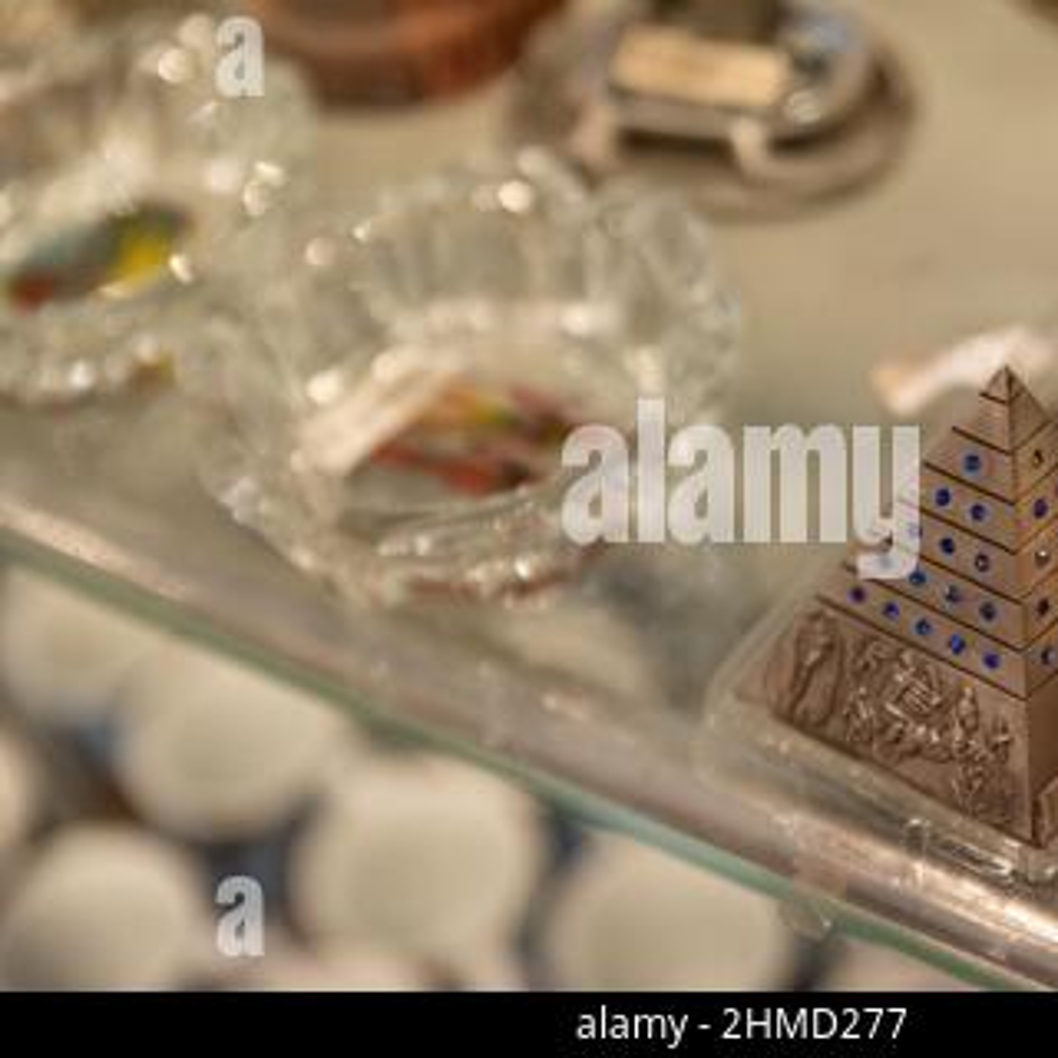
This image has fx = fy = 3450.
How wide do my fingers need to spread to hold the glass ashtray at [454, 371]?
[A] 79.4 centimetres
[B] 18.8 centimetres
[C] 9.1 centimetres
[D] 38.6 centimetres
C
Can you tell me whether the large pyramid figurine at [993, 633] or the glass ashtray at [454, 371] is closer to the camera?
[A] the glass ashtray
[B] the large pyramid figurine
B
